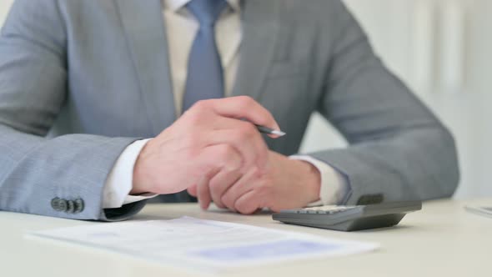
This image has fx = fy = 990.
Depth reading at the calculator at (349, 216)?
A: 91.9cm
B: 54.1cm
A
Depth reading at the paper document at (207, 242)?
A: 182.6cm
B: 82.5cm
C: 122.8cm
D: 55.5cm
B
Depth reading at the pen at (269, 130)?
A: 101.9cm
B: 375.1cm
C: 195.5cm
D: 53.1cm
A
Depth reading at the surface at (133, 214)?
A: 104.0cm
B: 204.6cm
A
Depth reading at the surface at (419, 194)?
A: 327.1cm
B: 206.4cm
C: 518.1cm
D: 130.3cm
D
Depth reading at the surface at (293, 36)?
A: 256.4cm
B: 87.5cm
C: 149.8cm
C
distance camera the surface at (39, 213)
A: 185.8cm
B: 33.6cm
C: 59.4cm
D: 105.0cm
D
